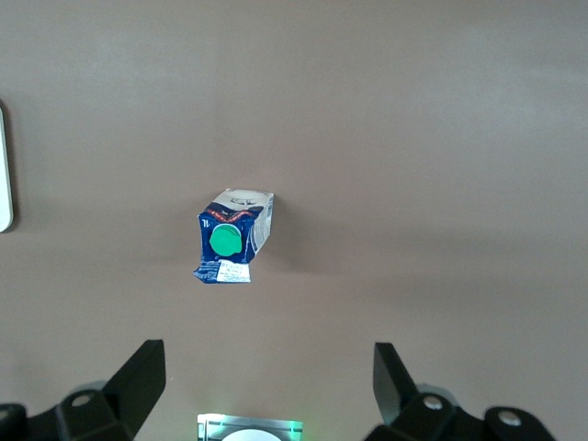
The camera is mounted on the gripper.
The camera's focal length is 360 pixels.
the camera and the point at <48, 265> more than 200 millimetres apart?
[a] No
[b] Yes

[b] Yes

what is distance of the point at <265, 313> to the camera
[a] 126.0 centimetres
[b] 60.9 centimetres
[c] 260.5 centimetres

[b] 60.9 centimetres

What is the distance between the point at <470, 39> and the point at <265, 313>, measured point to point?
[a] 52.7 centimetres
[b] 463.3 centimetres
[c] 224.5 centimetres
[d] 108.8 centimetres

[a] 52.7 centimetres

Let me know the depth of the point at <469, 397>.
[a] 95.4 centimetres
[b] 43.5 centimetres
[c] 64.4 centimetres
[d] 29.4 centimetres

[c] 64.4 centimetres

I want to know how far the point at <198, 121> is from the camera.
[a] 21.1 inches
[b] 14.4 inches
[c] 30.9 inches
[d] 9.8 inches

[a] 21.1 inches

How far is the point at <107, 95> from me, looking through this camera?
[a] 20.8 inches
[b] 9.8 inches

[a] 20.8 inches

